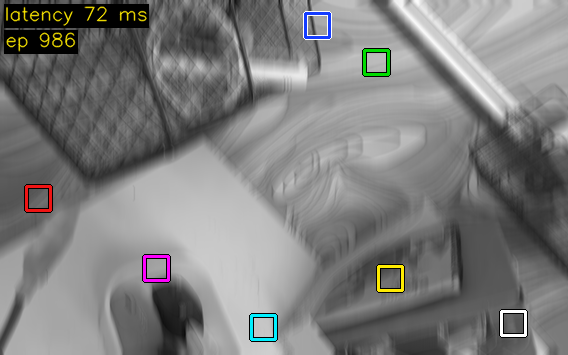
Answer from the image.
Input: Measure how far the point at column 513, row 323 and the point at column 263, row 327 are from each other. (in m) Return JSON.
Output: {"estimate_m": 0.430}
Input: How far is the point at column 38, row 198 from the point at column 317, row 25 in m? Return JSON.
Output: {"estimate_m": 0.580}
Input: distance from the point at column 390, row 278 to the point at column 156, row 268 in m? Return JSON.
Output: {"estimate_m": 0.395}
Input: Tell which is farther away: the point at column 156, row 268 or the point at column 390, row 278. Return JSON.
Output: {"estimate": "point at column 390, row 278"}
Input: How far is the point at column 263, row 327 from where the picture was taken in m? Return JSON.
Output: {"estimate_m": 0.537}
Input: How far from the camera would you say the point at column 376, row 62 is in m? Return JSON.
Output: {"estimate_m": 0.650}
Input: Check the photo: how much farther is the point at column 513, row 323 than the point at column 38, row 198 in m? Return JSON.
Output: {"estimate_m": 0.170}
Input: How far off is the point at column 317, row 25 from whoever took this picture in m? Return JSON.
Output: {"estimate_m": 0.652}
